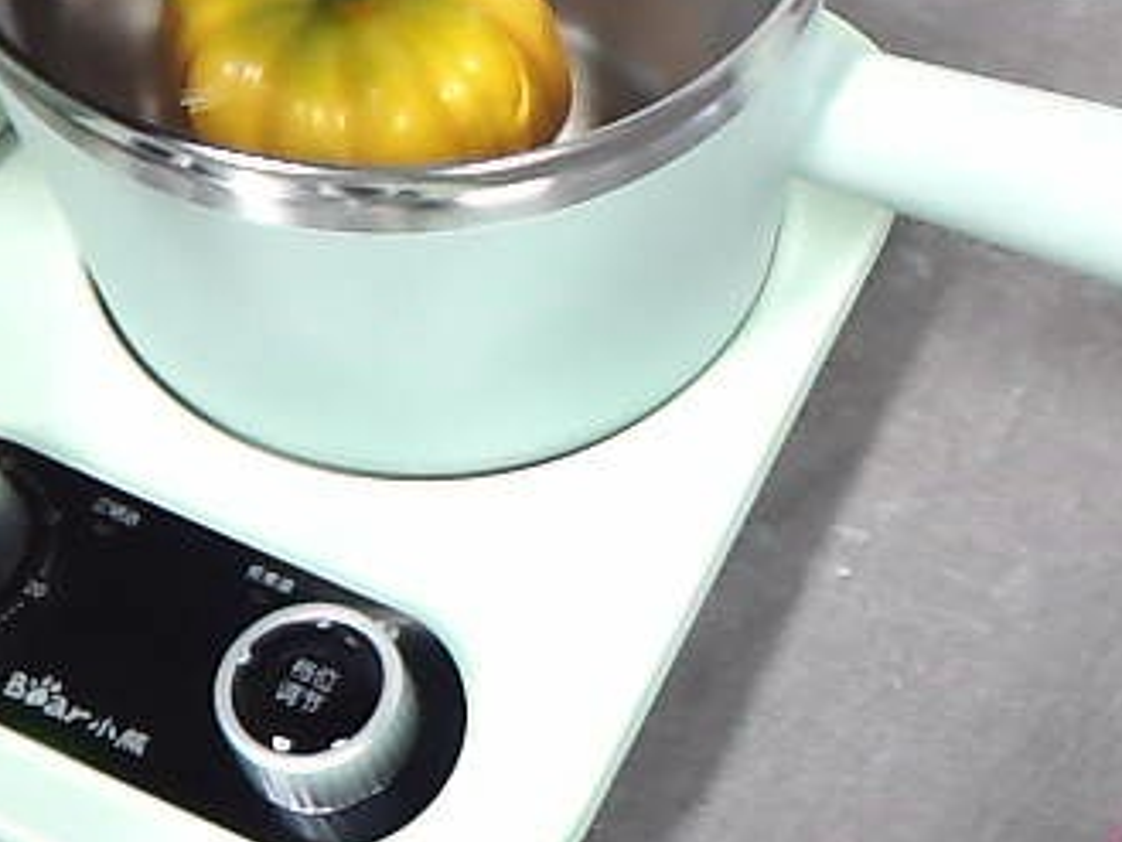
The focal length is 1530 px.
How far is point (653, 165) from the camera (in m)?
0.25
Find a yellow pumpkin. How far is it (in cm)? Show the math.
Location: (363, 22)
Edge pixels: (168, 18), (554, 18)
Span in pixels = 554 - 168 = 386 px
Physical span: about 7.7 cm
Distance = focal length * physical span / span in pixels = 1530 * 7.7 / 386 = 30.5 cm
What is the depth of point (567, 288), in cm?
27.0
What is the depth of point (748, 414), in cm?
32.7
